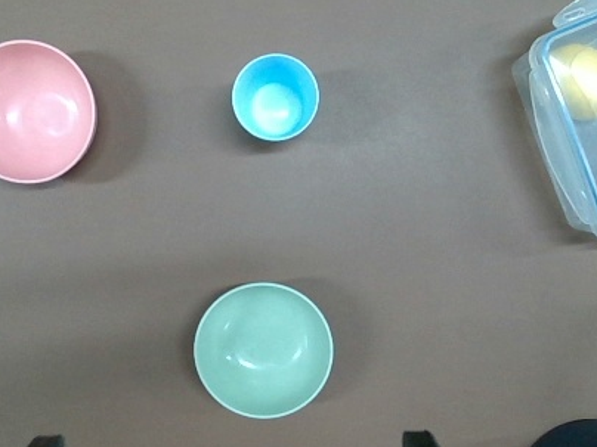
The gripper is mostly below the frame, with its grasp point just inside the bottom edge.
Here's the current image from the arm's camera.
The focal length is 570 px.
What's the straight-line gap from fingertip to the green bowl at (263, 351)?
Answer: 17.3 inches.
